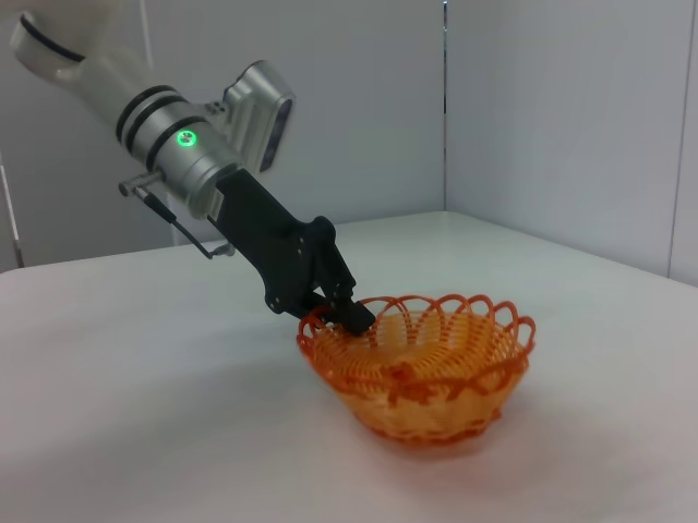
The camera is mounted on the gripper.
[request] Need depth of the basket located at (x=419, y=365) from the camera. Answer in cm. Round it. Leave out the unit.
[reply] 42
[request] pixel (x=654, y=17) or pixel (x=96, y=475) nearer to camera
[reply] pixel (x=96, y=475)
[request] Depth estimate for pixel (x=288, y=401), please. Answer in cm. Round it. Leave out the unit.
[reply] 41
